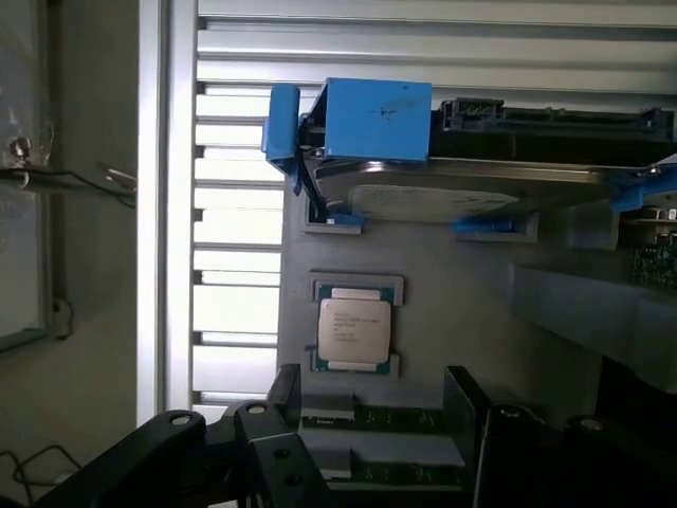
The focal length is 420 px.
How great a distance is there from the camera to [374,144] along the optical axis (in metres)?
0.102

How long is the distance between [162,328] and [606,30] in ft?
1.108

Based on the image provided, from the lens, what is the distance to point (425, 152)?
10.1cm

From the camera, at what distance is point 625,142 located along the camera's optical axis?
0.349 ft

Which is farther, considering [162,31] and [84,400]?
[84,400]

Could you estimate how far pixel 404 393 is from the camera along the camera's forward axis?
0.262 meters

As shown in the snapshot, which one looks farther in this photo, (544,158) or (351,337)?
(351,337)

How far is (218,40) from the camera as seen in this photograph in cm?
26.0

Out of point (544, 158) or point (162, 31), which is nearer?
point (544, 158)

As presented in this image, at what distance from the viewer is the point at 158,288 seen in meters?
0.267

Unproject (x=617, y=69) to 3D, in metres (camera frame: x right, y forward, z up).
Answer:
(0.173, 0.255, 0.117)

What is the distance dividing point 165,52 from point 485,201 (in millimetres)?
226

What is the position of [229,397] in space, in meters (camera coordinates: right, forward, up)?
(-0.071, 0.271, -0.091)

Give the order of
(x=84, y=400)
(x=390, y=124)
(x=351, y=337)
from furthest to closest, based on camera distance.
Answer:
(x=84, y=400) > (x=351, y=337) > (x=390, y=124)

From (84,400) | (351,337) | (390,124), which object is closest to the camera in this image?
(390,124)

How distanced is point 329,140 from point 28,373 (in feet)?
4.508

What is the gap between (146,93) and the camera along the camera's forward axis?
0.852 feet

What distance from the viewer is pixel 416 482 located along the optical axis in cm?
25.1

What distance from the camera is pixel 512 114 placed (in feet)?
0.351

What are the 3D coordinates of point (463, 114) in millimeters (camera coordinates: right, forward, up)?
(33, 108, 37)

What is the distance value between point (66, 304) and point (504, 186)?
1245 mm

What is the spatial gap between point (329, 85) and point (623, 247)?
0.200 metres

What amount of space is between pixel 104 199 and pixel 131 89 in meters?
0.294
